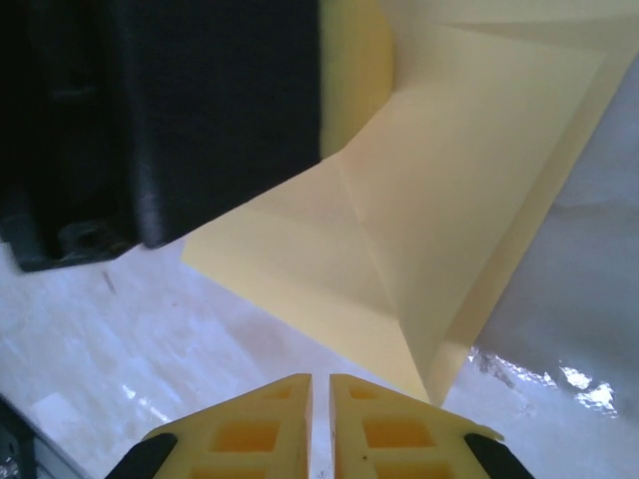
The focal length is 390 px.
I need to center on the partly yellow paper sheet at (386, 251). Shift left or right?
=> right
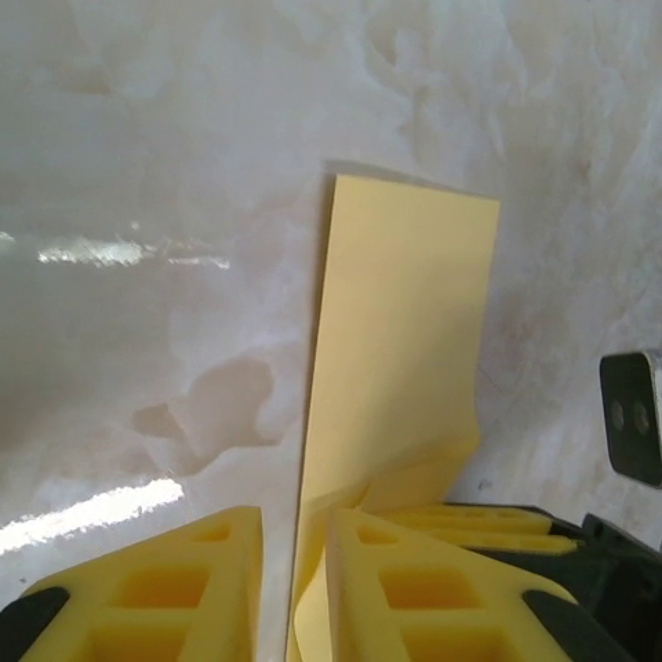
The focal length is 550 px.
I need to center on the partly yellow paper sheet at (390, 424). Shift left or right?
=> right
